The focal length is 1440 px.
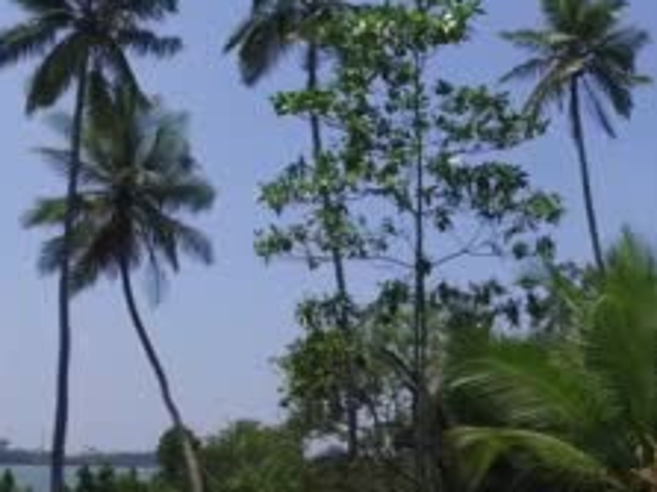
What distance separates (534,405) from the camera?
14394 millimetres

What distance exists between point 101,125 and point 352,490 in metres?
12.1

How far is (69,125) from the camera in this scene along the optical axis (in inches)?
1200

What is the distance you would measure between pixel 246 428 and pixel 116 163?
6470 mm

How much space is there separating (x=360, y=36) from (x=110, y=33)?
11.7 meters

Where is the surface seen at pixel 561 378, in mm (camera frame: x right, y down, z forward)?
(2283, 1311, 14057)

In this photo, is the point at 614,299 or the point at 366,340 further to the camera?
the point at 366,340

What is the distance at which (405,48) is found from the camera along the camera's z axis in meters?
17.9

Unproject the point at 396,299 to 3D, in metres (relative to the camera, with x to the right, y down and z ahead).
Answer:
(0.85, 0.66, 18.07)

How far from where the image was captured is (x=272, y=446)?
26.3 metres

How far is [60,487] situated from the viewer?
2604cm

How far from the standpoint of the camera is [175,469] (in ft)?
104

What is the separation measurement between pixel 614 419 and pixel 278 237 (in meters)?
6.06

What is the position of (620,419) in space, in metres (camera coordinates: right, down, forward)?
(2.84, 1.71, 13.88)

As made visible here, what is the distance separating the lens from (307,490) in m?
22.7

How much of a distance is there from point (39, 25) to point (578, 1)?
12193 millimetres

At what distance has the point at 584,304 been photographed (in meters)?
14.6

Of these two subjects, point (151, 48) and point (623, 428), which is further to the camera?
point (151, 48)

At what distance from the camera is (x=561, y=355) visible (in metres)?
14.5

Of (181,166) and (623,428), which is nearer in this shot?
(623,428)

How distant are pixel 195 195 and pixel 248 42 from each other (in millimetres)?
3955

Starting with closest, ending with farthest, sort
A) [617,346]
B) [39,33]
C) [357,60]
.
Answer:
[617,346] < [357,60] < [39,33]

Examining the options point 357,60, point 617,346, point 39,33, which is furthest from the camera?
point 39,33
